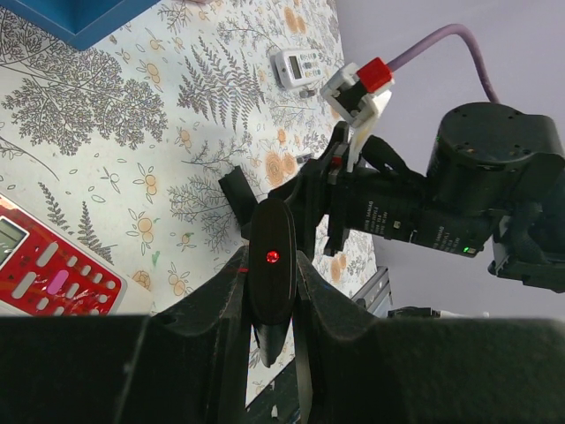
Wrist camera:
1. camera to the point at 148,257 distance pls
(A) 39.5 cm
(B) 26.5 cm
B
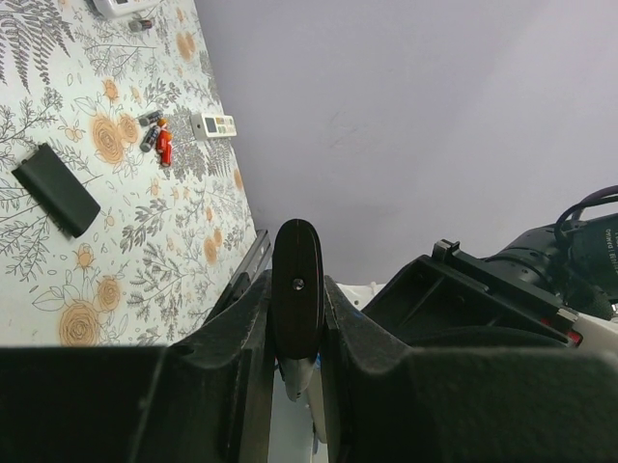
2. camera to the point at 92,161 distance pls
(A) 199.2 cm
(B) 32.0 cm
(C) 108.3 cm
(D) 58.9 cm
B
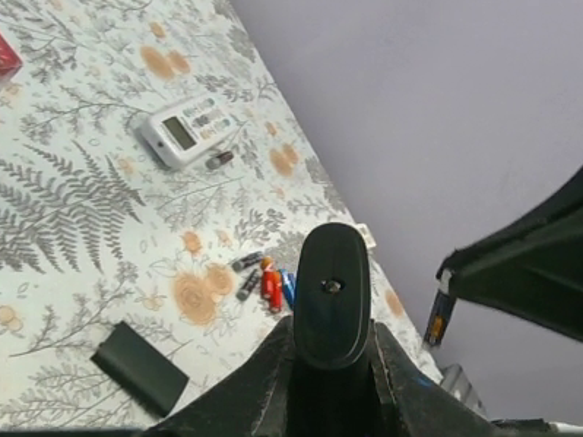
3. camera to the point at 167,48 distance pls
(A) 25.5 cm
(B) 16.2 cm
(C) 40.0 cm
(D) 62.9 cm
D
